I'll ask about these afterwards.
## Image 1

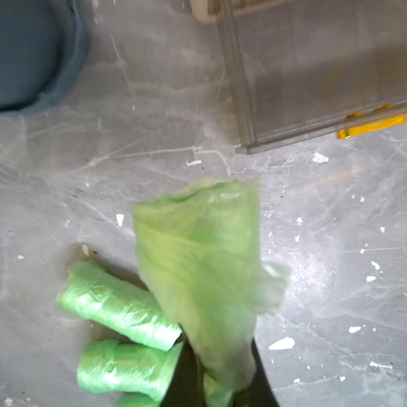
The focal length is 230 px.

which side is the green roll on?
left
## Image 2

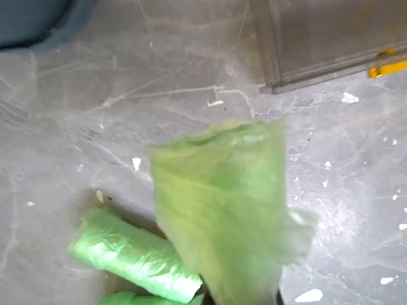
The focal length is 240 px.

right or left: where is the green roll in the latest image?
left
